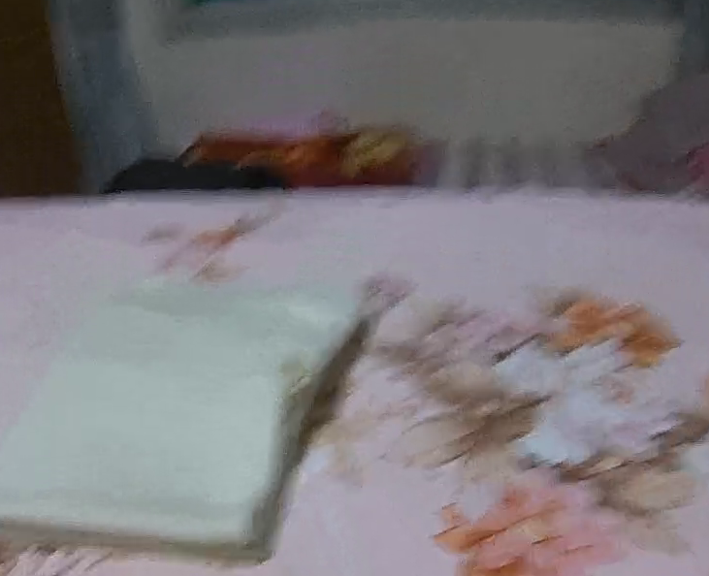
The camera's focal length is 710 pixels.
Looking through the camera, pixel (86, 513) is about 330 millimeters away.
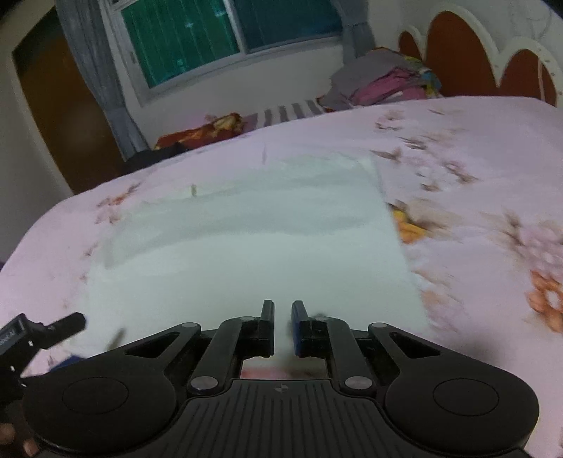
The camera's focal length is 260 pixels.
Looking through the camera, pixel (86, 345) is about 211 millimeters away.
